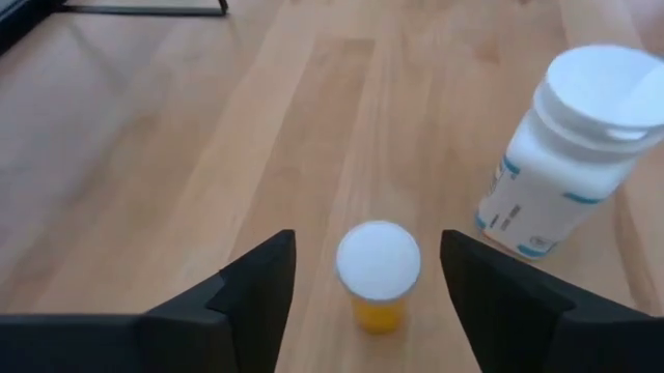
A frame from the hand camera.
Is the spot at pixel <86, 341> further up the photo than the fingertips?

no

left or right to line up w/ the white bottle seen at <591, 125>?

right

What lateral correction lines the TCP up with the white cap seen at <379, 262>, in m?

0.004 metres right

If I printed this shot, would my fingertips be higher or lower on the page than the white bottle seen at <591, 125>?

lower

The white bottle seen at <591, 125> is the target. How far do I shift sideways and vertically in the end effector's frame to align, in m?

0.070 metres right / 0.039 metres up

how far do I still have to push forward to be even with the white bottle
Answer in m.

0.007 metres

